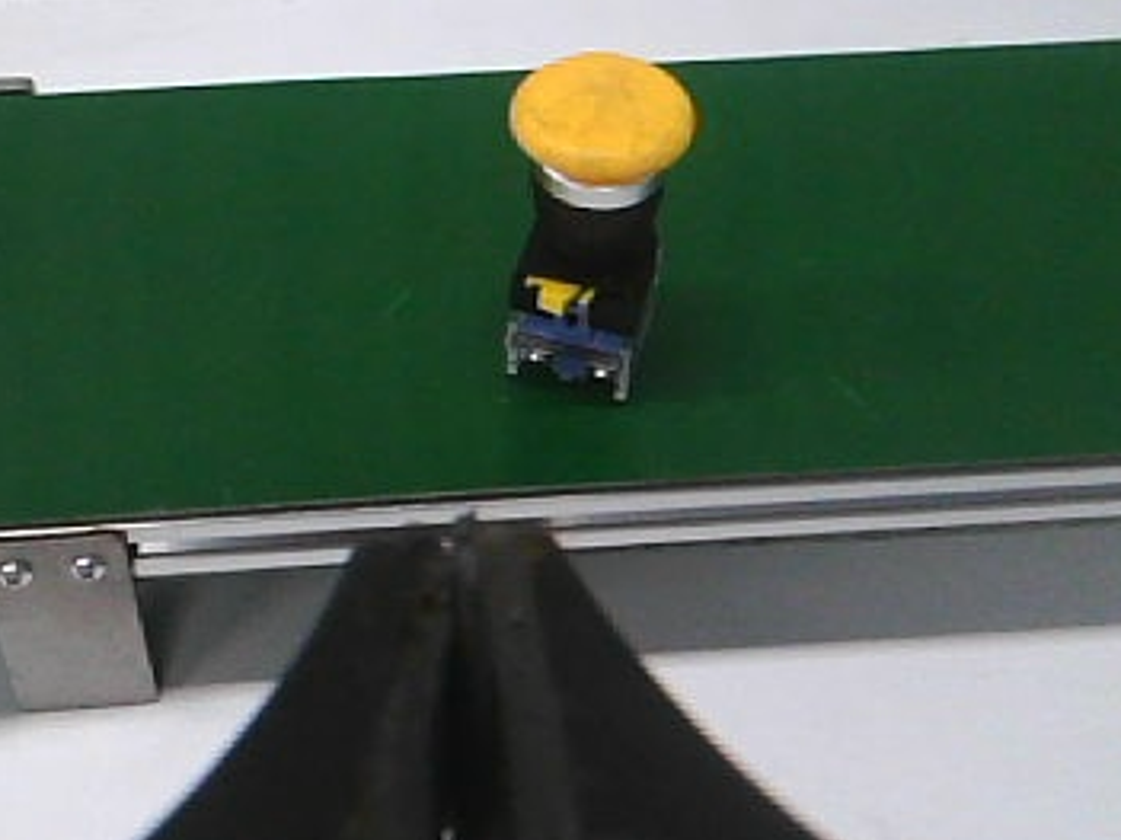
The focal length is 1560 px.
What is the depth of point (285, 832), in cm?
7.6
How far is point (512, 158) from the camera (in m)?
0.42
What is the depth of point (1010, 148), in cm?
42.8
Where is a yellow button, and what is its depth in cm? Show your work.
Location: (608, 119)
Opposite edges: (512, 118), (694, 118)
Apparent span = 694 - 512 = 182 px
Real span ≈ 3.8 cm
Distance = focal length * real span / apparent span = 1560 * 3.8 / 182 = 32.6 cm
